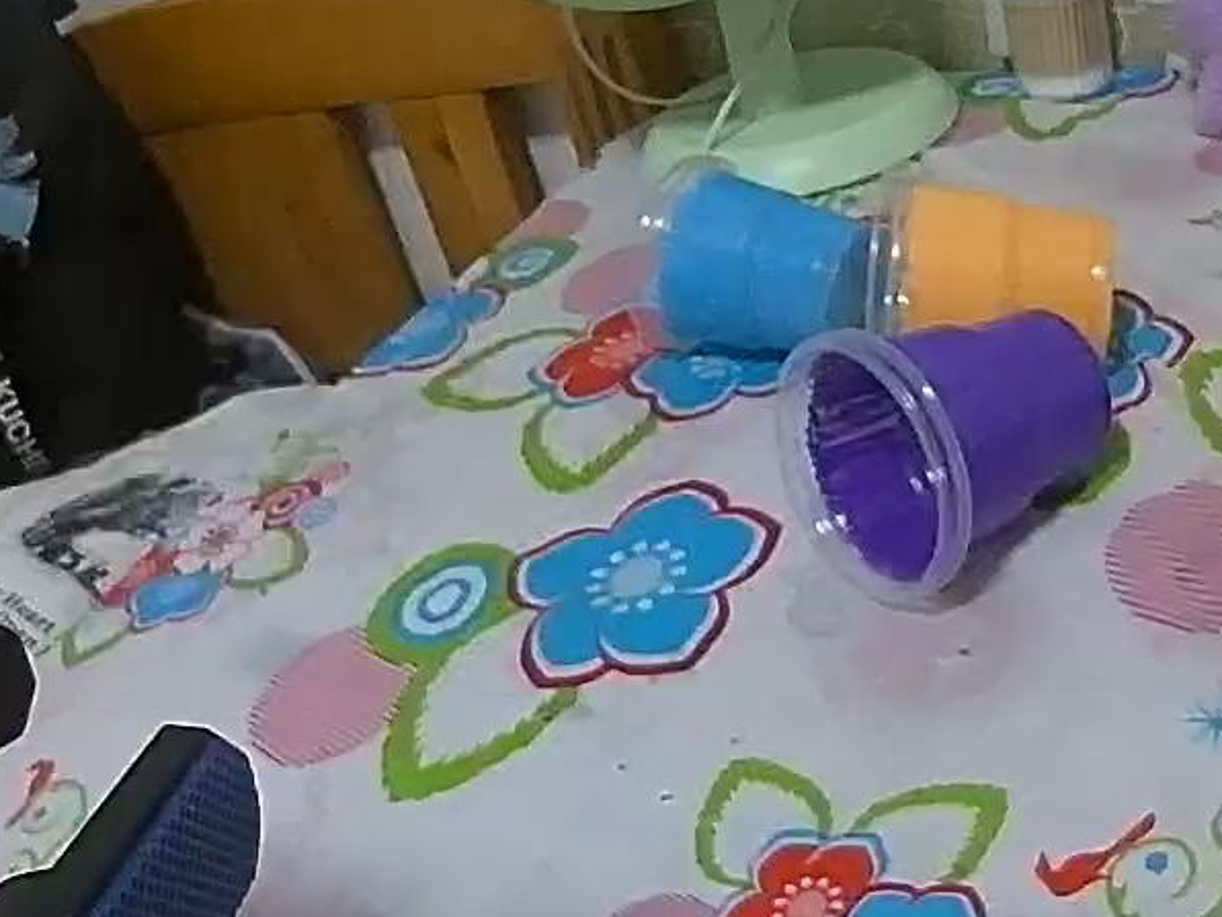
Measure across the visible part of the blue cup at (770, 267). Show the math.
Physical size ≈ 6.3 cm
Edge pixels: (758, 359), (781, 192)
Apparent size = √((781 - 758)² + (359 - 192)²) = 169 px
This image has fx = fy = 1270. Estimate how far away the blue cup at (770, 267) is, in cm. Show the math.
Depth = focal length × physical size / apparent size = 1270 × 6.3 / 169 = 47.3 cm
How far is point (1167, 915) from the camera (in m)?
0.251
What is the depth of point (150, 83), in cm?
99.7
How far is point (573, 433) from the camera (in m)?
0.480
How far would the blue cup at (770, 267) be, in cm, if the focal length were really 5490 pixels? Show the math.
Depth = focal length × physical size / apparent size = 5490 × 6.3 / 169 = 204.7 cm
